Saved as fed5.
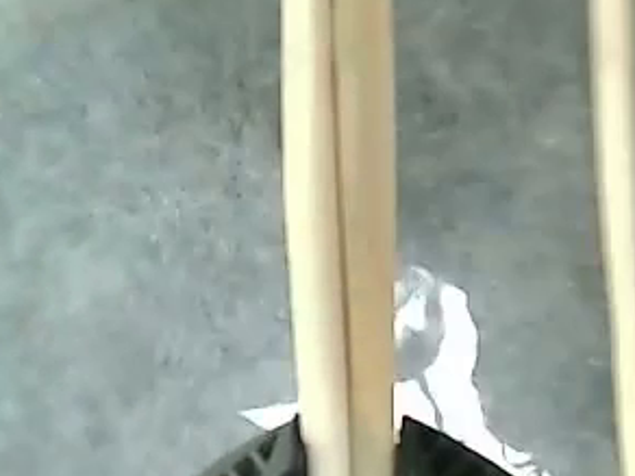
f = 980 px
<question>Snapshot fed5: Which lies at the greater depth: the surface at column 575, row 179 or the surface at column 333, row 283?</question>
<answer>the surface at column 575, row 179</answer>
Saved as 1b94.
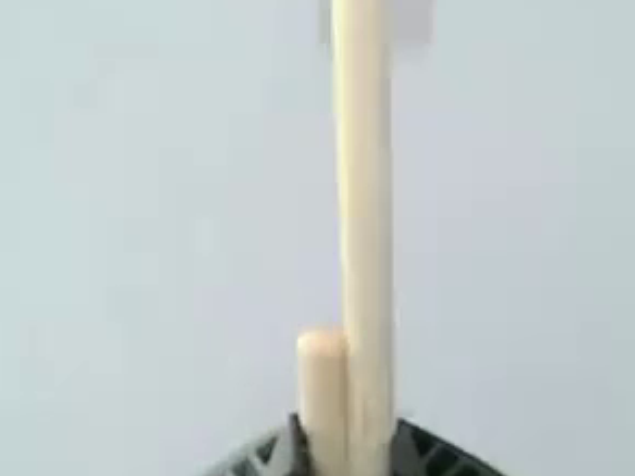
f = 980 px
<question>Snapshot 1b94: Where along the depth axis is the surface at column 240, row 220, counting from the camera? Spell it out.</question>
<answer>forty-eight centimetres</answer>
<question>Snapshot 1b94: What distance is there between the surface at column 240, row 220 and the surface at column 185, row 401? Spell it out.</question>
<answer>ten centimetres</answer>
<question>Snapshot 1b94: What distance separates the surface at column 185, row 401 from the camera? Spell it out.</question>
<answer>fifty centimetres</answer>
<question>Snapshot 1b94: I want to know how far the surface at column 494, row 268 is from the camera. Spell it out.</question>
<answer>fifty-three centimetres</answer>
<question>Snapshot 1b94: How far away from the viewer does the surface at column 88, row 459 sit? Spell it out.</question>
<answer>forty-nine centimetres</answer>
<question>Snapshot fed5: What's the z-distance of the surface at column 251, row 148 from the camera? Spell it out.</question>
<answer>sixteen centimetres</answer>
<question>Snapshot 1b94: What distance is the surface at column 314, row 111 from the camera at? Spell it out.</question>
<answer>forty-seven centimetres</answer>
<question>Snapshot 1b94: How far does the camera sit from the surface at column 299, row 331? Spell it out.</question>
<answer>fifty-one centimetres</answer>
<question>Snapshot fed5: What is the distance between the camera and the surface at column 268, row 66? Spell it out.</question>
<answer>sixteen centimetres</answer>
